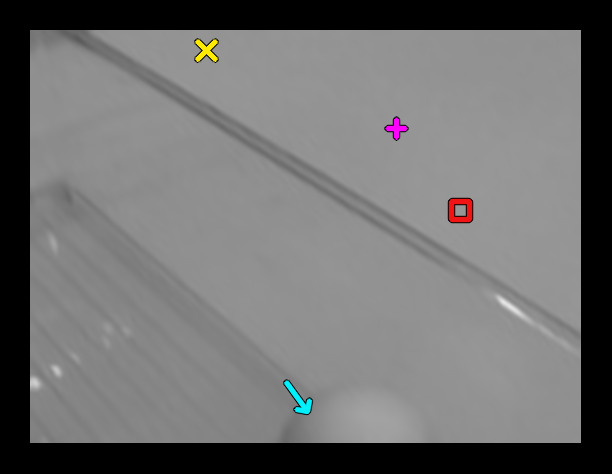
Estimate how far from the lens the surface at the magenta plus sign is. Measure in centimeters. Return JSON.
{"result_cm": 38.9}
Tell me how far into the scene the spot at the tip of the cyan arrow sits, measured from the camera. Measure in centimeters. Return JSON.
{"result_cm": 20.1}
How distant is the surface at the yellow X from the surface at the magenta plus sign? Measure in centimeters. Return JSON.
{"result_cm": 12.1}
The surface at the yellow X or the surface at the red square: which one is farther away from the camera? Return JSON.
{"result": "surface at the yellow X"}
